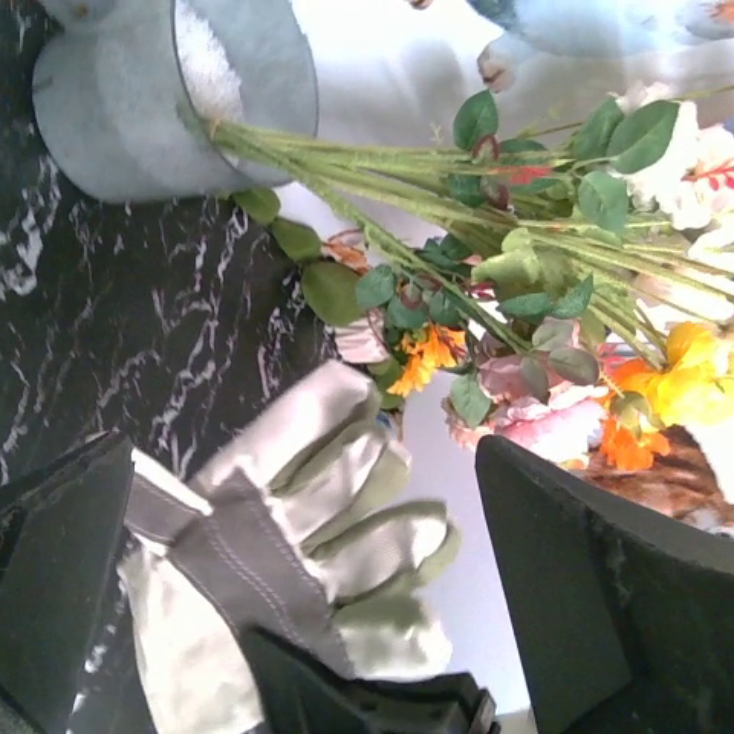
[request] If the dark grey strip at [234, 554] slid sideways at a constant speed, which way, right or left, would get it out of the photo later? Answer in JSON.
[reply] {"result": "right"}
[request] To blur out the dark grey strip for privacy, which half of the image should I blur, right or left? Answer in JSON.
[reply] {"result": "left"}
